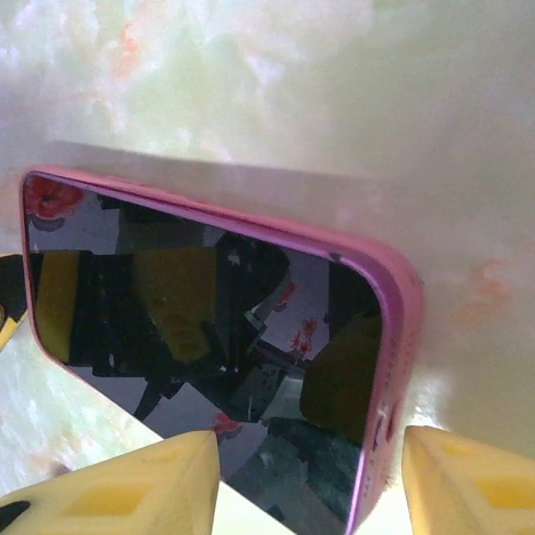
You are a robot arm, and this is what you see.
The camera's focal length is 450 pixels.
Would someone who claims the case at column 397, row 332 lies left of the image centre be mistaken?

yes

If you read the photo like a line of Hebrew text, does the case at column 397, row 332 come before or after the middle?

before

